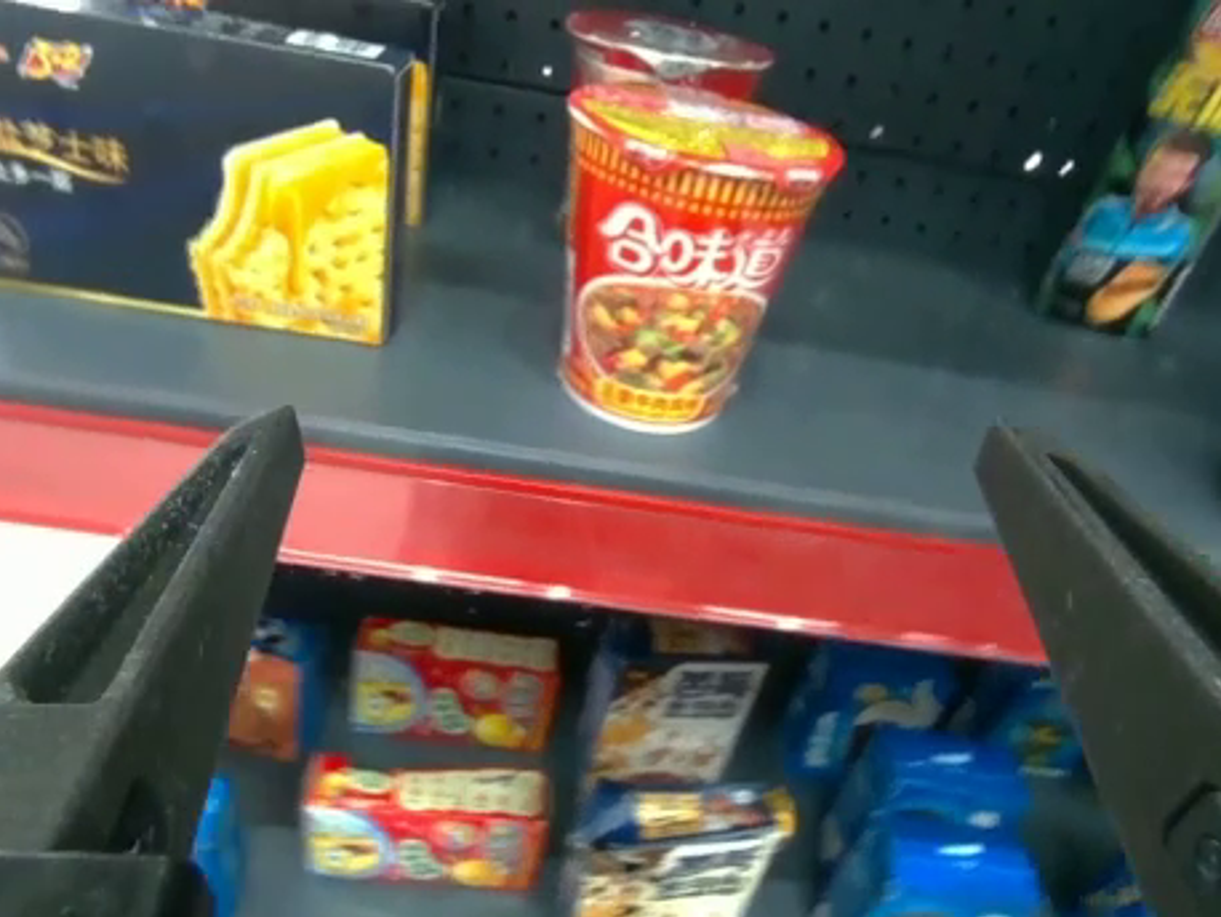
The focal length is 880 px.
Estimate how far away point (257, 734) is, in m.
0.618
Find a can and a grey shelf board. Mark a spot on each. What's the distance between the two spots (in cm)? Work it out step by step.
Can: pixel (705, 171), depth ≈ 26.1 cm
Grey shelf board: pixel (910, 355), depth ≈ 43.0 cm
Gap across the image ≈ 12.9 cm
Depth gap = 43.0 - 26.1 = 16.9 cm
Total distance = sqrt(gap across the image^2 + depth gap^2) = sqrt(12.9^2 + 16.9^2) = 21.3 cm
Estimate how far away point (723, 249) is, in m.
0.280
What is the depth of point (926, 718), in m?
0.686
